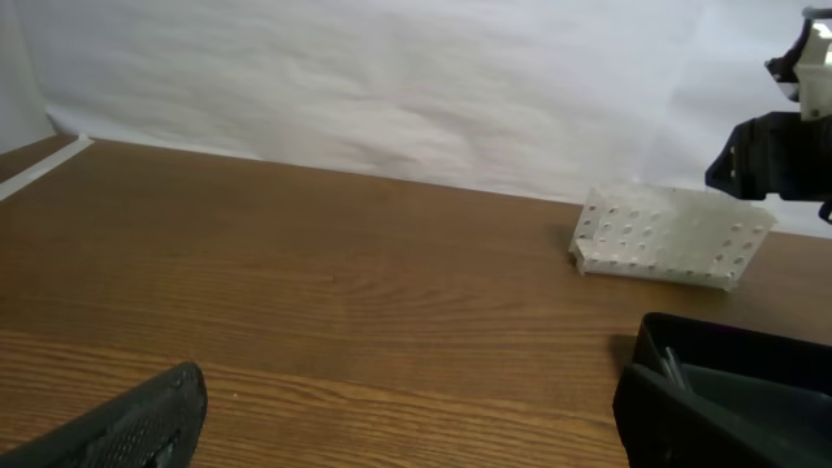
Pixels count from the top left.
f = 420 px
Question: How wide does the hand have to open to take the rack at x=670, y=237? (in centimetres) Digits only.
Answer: 10

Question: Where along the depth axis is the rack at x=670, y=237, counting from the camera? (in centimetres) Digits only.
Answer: 45

